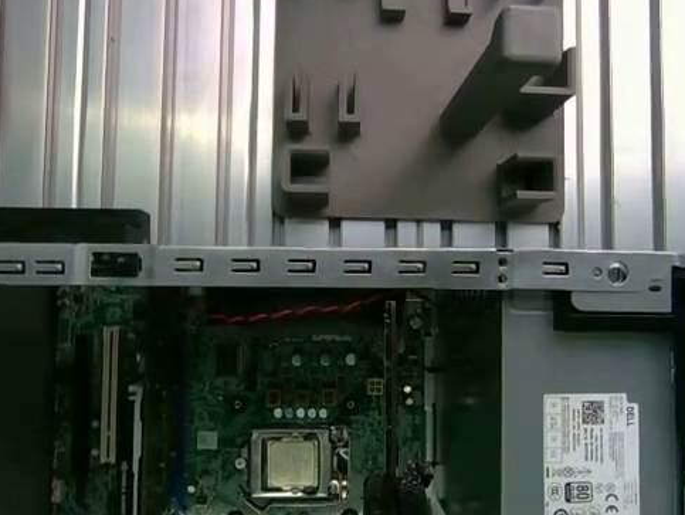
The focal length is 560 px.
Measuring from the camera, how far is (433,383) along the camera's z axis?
377 mm

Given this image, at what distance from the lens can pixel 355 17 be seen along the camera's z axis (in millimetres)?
402

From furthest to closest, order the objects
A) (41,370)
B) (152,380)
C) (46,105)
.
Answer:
(46,105)
(41,370)
(152,380)

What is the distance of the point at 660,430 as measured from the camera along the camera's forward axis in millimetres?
238

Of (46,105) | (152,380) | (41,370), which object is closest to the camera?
(152,380)

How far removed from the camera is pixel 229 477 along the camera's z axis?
36.8cm

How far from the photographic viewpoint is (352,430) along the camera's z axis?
373mm

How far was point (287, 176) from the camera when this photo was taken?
1.179 ft

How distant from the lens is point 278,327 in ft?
1.239

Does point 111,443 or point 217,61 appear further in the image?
point 217,61

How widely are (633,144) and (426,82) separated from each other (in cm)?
16.1

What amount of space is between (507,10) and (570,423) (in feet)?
0.628

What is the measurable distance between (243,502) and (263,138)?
0.814 feet

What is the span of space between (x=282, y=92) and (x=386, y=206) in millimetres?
108

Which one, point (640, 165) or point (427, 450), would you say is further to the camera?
point (640, 165)

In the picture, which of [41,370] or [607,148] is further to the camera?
[607,148]

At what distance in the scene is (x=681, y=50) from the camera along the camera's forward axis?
416 mm

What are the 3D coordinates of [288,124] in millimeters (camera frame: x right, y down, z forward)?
(-36, -89, 378)

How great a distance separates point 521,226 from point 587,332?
0.172 meters

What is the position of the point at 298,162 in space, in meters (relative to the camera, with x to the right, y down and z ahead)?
(-0.029, -0.062, 0.371)

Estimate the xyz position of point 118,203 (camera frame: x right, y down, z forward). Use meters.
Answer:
(-0.154, -0.037, 0.392)

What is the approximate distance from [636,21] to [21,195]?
46.1cm

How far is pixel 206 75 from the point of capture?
0.402 m
